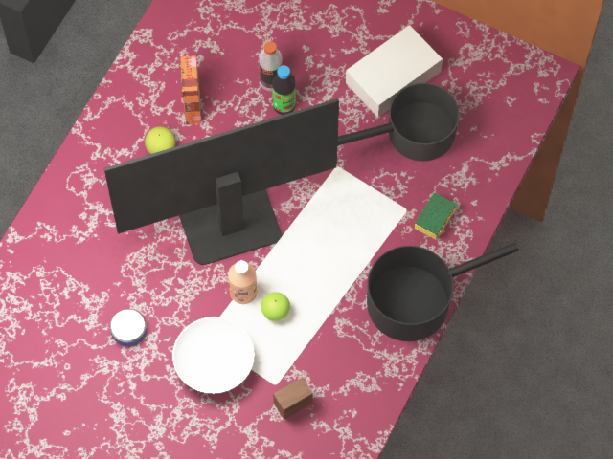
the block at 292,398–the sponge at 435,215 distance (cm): 59
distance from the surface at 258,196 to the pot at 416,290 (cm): 45
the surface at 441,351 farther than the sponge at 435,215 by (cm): 89
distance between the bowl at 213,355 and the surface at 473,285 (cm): 131
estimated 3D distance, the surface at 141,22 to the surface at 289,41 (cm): 38
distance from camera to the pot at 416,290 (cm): 454
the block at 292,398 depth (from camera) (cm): 436
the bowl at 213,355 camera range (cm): 447
